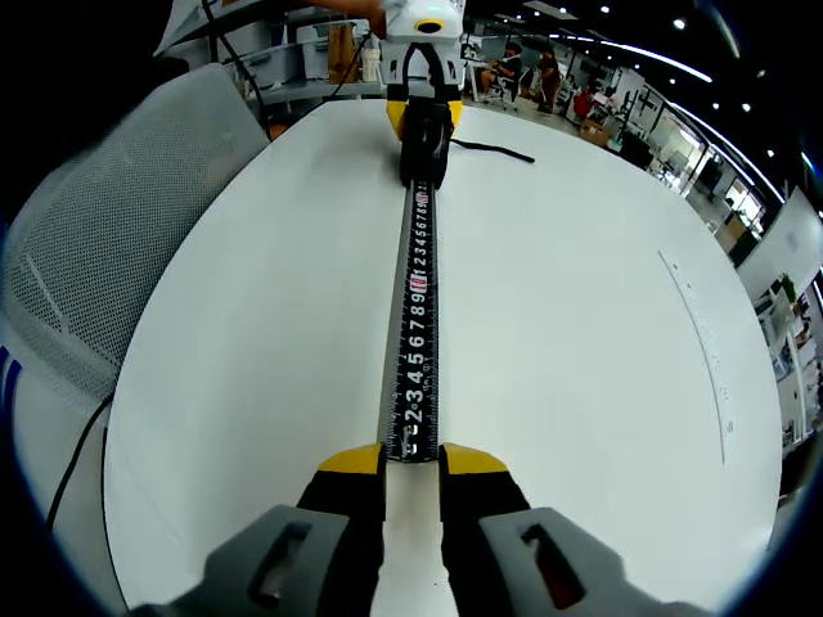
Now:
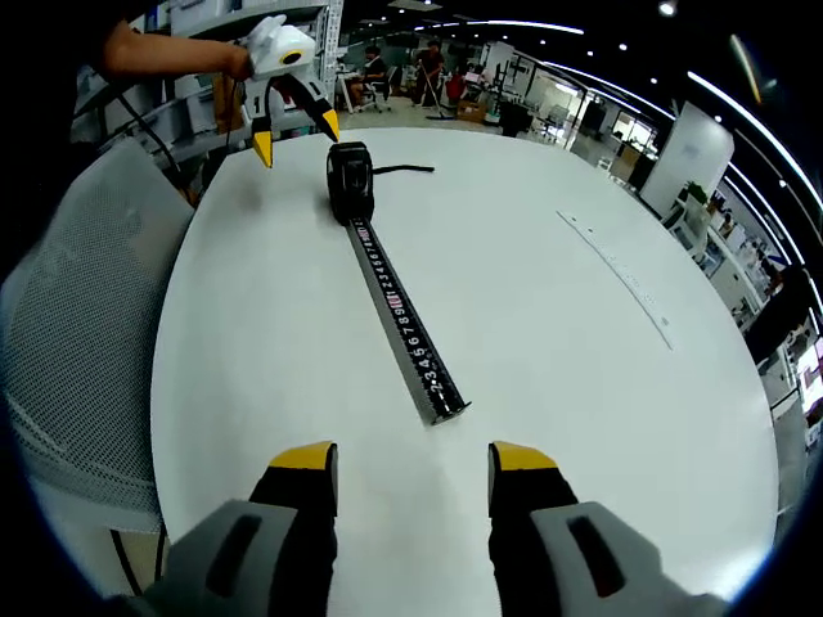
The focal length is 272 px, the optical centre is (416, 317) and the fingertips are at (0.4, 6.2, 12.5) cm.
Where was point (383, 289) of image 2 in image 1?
[411, 265]
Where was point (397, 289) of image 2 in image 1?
[430, 270]
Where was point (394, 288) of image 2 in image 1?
[426, 268]
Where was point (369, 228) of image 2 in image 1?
[431, 195]
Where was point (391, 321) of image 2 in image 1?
[401, 300]
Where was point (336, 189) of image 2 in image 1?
[406, 145]
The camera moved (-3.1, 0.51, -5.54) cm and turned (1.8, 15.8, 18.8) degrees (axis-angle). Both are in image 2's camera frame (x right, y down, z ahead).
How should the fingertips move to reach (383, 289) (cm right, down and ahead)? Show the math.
In image 1: (411, 265)
Lens distortion: small
Corrected for the turn = (411, 265) rotated by (-1.8, -15.8, -18.8) degrees = (319, 288)
Shift in x = 319 − 383 = -64 px
Pixels from centre = 319 − 416 = -97 px
Depth = (focal length × move right − pixels from centre × move ahead) ÷ shift = (272 × (-3.1) − (-97) × (-5.54)) ÷ (-64) = (-843.2 − 537.38) ÷ (-64) = -1380.58 ÷ (-64) = 21.6 cm
Right of the camera = (x − centre x) × depth ÷ focal length = (383 − 416) × 21.6 ÷ 272 = -2.6 cm
Down from the camera = (y − centre y) × depth ÷ focal length = (289 − 317) × 21.6 ÷ 272 = -2.2 cm
From the fingertips = (right, down, depth) − fingertips = (-2.6, -2.2, 21.6) − (0.4, 6.2, 12.5) = (-3.0, -8.4, 9.1) cm
Is that point where the fingertips would close? no
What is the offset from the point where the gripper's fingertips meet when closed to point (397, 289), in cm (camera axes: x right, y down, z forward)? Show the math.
In image 1: (430, 270)
Lens distortion: small
Corrected for the turn = (430, 270) rotated by (-1.8, -15.8, -18.8) degrees = (340, 288)
Shift in x = 340 − 397 = -57 px
Pixels from centre = 340 − 416 = -76 px
Depth = (focal length × move right − pixels from centre × move ahead) ÷ shift = (272 × (-3.1) − (-76) × (-5.54)) ÷ (-57) = (-843.2 − 421.04) ÷ (-57) = -1264.24 ÷ (-57) = 22.2 cm
Right of the camera = (x − centre x) × depth ÷ focal length = (397 − 416) × 22.2 ÷ 272 = -1.6 cm
Down from the camera = (y − centre y) × depth ÷ focal length = (289 − 317) × 22.2 ÷ 272 = -2.3 cm
From the fingertips = (right, down, depth) − fingertips = (-1.6, -2.3, 22.2) − (0.4, 6.2, 12.5) = (-2.0, -8.5, 9.7) cm
Is that point where the fingertips would close? no
